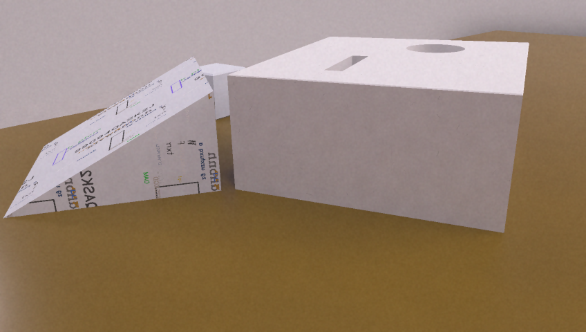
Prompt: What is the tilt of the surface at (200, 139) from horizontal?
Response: 90 deg.

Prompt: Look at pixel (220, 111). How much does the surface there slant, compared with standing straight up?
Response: 0 deg.

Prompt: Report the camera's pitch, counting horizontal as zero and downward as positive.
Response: 21 deg.

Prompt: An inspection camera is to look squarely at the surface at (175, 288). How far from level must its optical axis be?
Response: 90 deg.

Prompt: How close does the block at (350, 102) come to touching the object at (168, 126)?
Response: 0.8 cm.

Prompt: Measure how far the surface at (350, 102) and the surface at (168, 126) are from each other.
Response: 9.5 cm.

